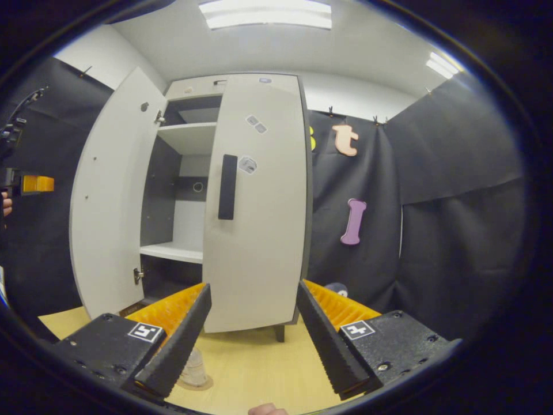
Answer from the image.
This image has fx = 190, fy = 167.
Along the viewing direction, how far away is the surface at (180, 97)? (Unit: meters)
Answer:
0.491 m
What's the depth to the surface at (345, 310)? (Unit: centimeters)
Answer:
9.3 cm
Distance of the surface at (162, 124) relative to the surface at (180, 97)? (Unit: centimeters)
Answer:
14.1 cm
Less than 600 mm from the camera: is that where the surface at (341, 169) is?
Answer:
No
